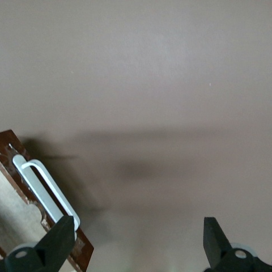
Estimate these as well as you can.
| estimated depth of the long white bar handle located at (43,190) | 18.0 inches. |
| Distance (point (54,259), the long white bar handle located at (43,190)) | 14.5 inches. |
| point (70,188) camera distance | 24.6 inches. |
| depth at point (268,11) | 18.2 inches. |
